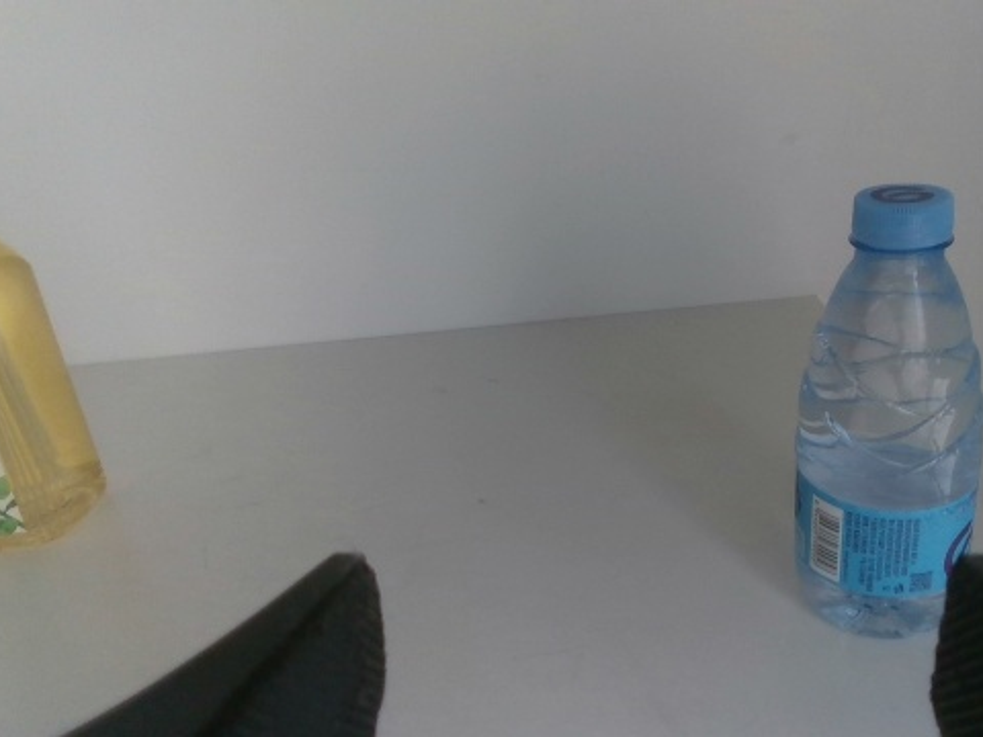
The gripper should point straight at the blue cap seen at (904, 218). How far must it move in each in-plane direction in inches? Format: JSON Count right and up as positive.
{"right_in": 3.4, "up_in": 0.5}
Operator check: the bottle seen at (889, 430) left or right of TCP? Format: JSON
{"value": "right"}
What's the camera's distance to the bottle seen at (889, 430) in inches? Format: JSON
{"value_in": 12.4}
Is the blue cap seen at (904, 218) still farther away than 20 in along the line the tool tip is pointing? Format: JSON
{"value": false}
